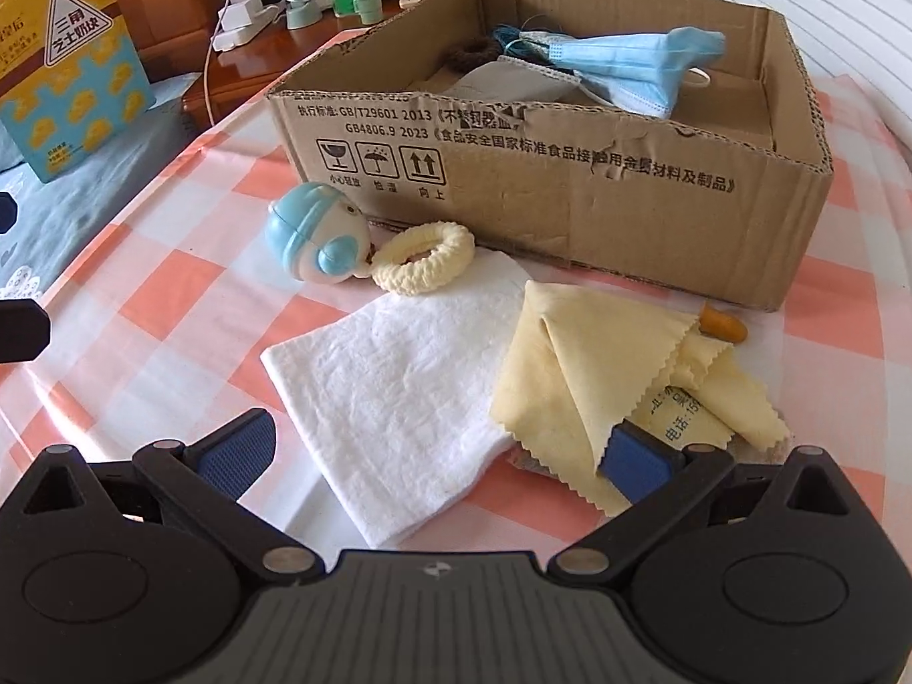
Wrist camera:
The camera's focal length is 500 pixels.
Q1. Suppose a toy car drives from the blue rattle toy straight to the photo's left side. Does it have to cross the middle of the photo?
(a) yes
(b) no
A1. b

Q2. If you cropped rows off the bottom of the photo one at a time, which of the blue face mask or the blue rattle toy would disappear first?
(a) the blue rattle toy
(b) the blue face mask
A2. a

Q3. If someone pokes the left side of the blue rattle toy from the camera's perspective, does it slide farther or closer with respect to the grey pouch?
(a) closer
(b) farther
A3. a

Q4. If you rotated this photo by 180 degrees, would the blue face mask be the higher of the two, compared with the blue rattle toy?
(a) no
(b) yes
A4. a

